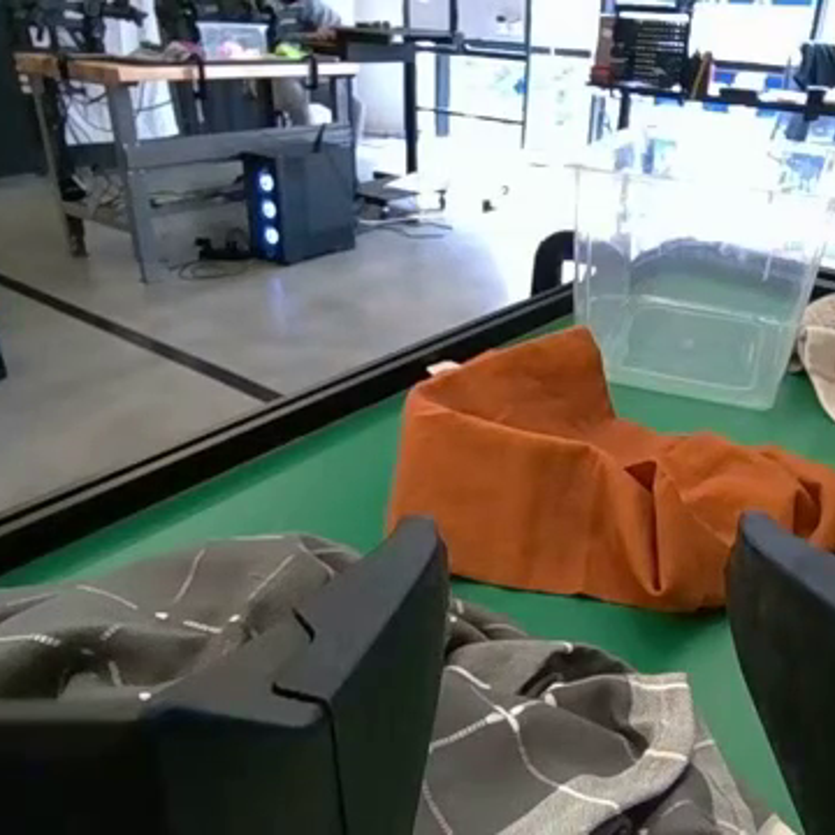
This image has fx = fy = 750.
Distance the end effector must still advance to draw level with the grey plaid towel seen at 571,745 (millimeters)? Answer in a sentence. Along the gripper's pointing direction, the grey plaid towel seen at 571,745 lies ahead of the fingertips by 85 mm.
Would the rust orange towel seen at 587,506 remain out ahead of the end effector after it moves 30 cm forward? no
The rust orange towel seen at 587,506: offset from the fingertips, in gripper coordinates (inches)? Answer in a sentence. Using the gripper's own axes, the move from the fingertips to the rust orange towel seen at 587,506 is 0.9 in right, 3.8 in down and 8.4 in forward.
